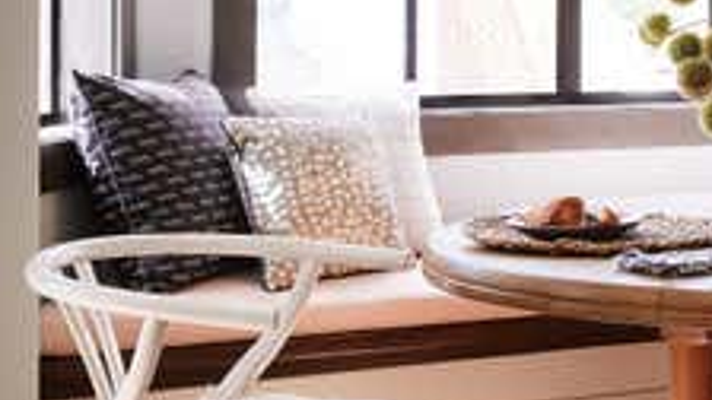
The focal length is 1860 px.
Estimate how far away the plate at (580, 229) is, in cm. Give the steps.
Endpoints: (514, 230), (636, 222)
True span ≈ 18.6 cm
Span in pixels = √((636 − 514)² + (230 − 222)²) = 122 px
Distance = focal length × true span ÷ span in pixels = 1860 × 18.6 ÷ 122 = 283.6 cm
